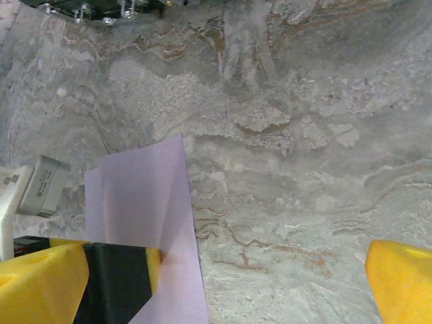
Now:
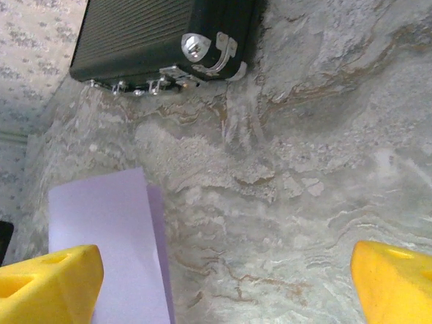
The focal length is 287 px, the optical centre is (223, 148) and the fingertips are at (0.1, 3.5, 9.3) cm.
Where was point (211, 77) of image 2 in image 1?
out of view
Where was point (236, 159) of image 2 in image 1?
[238, 100]
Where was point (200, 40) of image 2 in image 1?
out of view
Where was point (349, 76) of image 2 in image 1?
out of view
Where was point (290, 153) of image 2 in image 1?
[312, 92]
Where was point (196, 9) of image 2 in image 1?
out of view
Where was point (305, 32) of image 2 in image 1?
out of view
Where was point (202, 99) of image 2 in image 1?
[191, 24]
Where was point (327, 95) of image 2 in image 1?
[369, 9]
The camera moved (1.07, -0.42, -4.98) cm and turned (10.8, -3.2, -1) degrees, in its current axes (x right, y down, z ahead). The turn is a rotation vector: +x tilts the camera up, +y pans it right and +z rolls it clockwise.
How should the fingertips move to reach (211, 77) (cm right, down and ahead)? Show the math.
Match in image 1: out of view, so can't triangulate
Estimated depth ≈ 24.8 cm
Right of the camera = (x - centre x) · depth / focal length = (211 - 223) · 24.8 / 287 = -1.0 cm
Down from the camera = (y - centre y) · depth / focal length = (77 - 148) · 24.8 / 287 = -6.1 cm
Offset = (right, down, depth) - fingertips = (-1.0, -6.1, 24.8) - (0.1, 3.5, 9.3) = (-1.1, -9.6, 15.5) cm
Between the fingers? no
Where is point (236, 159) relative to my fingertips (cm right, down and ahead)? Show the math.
Match in image 1: (238, 100)
Lens distortion: small
With the camera's turn undone = (238, 100) rotated by (-10.8, 3.2, 1) degrees = (254, 155)
Shift in x = 254 - 236 = 18 px
Pixels from centre = 254 - 223 = 31 px
Depth = (focal length · move right - pixels from centre · move ahead) / shift = (287 · 1.07 - 31 · (-4.98)) / 18 = (307.09 - (-154.38)) / 18 = 461.47 / 18 = 25.6 cm
Right of the camera = (x - centre x) · depth / focal length = (236 - 223) · 25.6 / 287 = 1.2 cm
Down from the camera = (y - centre y) · depth / focal length = (159 - 148) · 25.6 / 287 = 1.0 cm
Offset = (right, down, depth) - fingertips = (1.2, 1.0, 25.6) - (0.1, 3.5, 9.3) = (1.1, -2.5, 16.3) cm
Between the fingers? no
